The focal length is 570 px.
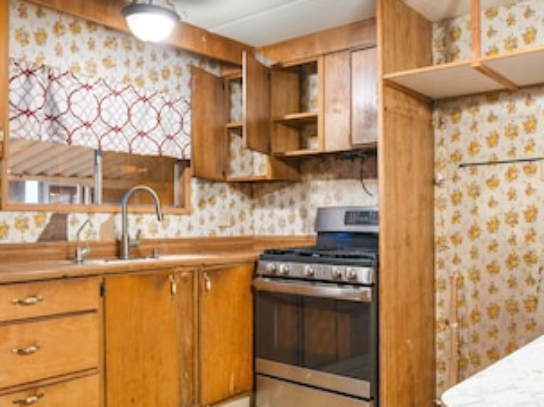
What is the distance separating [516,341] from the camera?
11.0 feet

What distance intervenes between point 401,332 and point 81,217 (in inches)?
78.5

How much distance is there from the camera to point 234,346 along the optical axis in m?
3.48

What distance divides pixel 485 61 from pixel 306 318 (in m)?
1.68

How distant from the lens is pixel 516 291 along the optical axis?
11.0 feet

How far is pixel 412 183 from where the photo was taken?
11.2 ft

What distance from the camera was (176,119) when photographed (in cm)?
400

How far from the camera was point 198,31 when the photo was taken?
151 inches

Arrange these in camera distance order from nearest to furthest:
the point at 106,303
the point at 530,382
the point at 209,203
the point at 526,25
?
1. the point at 530,382
2. the point at 106,303
3. the point at 526,25
4. the point at 209,203

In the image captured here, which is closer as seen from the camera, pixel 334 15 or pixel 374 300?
pixel 374 300

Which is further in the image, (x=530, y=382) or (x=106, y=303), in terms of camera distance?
(x=106, y=303)

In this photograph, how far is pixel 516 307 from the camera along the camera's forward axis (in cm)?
334

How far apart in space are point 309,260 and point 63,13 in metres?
1.98

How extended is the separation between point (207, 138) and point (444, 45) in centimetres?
170

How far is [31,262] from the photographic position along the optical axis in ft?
9.99

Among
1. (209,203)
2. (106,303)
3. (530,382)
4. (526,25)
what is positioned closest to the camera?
(530,382)

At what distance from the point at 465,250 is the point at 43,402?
2565 mm

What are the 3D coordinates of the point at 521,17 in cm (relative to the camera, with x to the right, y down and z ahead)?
(144, -107, 340)

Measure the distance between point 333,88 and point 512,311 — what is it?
69.6 inches

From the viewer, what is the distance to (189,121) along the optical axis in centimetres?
408

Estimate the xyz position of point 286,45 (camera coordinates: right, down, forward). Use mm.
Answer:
(99, -1099, 4092)

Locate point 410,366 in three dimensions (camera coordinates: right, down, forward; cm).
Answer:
(83, 98, 334)
